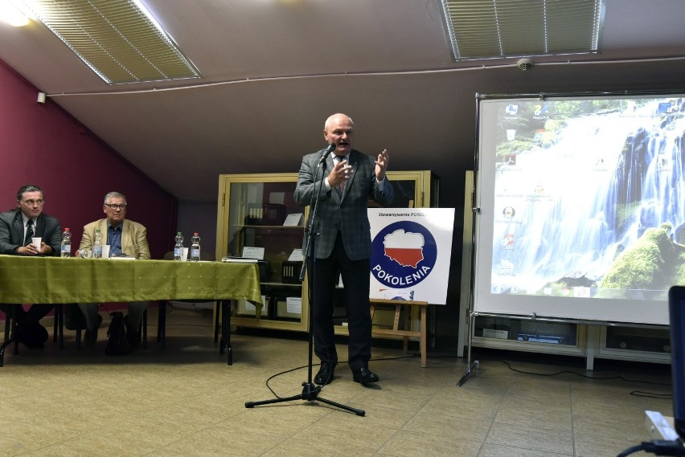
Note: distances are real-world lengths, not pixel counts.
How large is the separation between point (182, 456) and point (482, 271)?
2.19 meters

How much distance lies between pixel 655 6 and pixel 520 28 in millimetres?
744

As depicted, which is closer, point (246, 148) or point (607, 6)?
point (607, 6)

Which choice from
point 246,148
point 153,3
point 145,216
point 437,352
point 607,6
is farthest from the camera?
point 145,216

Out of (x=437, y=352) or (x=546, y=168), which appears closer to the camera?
(x=546, y=168)

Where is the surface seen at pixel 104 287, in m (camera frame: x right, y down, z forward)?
(-1.36, 0.34, 3.16)

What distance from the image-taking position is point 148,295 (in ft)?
10.7

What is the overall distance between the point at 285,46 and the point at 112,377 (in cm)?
251

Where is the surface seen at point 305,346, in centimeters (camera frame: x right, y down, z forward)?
(-30, 97, 451)

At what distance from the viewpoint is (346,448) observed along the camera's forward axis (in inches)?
76.5

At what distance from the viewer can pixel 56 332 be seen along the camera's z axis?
4.18m

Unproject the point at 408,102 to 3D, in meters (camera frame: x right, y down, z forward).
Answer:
(0.53, -1.01, 4.42)

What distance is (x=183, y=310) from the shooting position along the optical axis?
6.98 m

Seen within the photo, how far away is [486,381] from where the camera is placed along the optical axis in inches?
132

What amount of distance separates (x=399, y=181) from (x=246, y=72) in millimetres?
1599

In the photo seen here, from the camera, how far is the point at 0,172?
15.8 ft

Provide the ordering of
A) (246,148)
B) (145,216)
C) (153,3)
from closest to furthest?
1. (153,3)
2. (246,148)
3. (145,216)

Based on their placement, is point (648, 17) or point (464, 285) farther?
point (464, 285)

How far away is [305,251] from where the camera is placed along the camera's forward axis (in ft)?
9.66

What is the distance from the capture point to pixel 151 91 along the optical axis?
494cm

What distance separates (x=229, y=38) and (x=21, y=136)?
7.77ft

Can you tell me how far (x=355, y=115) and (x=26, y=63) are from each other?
290 cm

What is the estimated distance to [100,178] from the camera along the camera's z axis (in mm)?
5871
